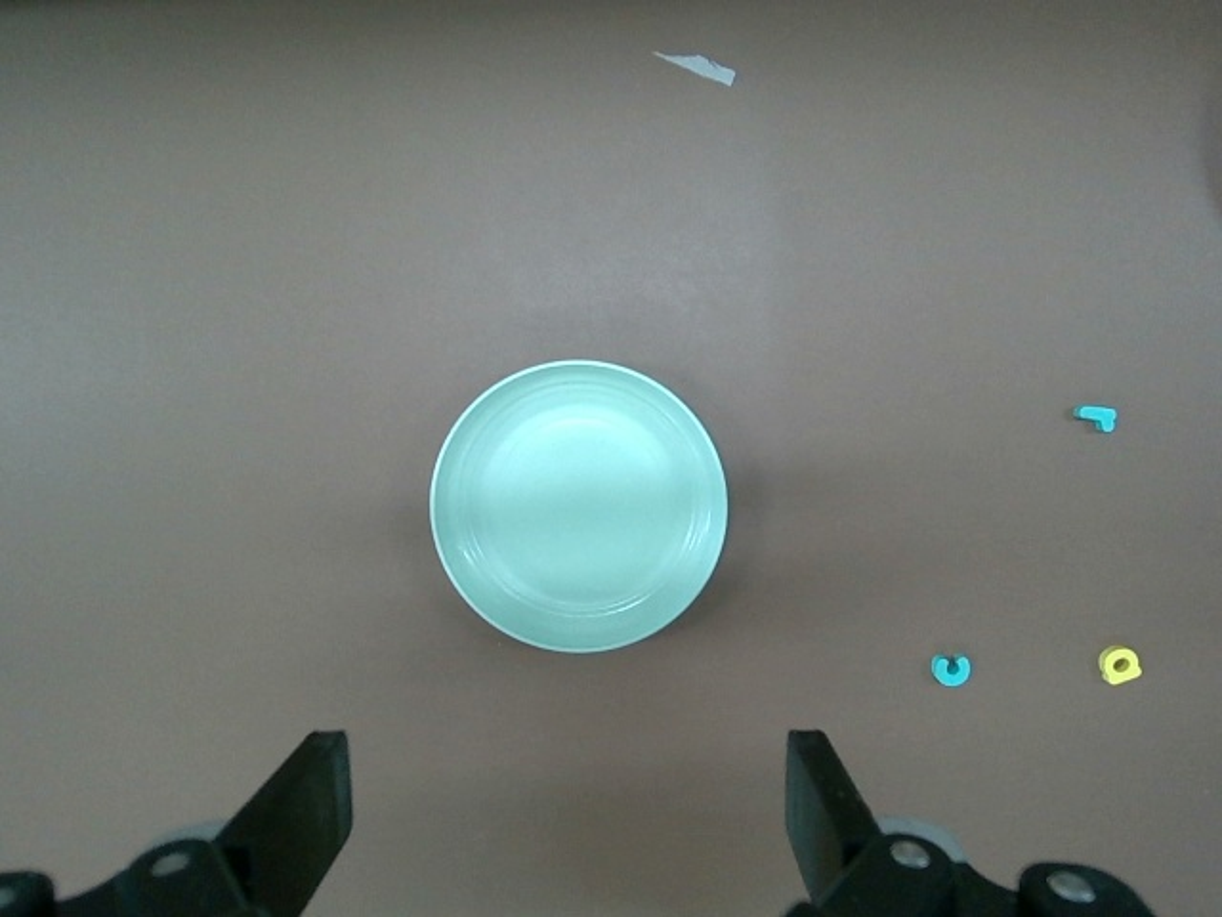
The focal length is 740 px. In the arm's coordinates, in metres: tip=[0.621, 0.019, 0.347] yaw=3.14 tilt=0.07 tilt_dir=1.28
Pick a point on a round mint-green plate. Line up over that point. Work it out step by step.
Round mint-green plate: at (579, 495)
Going straight down, the gripper lands at: (612, 478)
Offset right in the image ≈ -0.023 m
Offset up in the image ≈ -0.012 m
Image right, in the arm's axes = (cos(yaw), sin(yaw)) = (cos(3.14), sin(3.14)) = (-1.000, 0.002)
Image up, in the arm's axes = (-sin(yaw), cos(yaw)) = (-0.002, -1.000)
Move = offset right × image right + offset up × image up = -0.023 × (-1.000, 0.002) + (-0.012) × (-0.002, -1.000) = (0.023, 0.012) m
Target = tip + move = (0.621, 0.019) + (0.023, 0.012) = (0.644, 0.031) m
Length of the move = √(0.023² + 0.012²) = 0.026 m
Lined up already (within 0.02 m)? 0.026 ≥ 0.02, so no
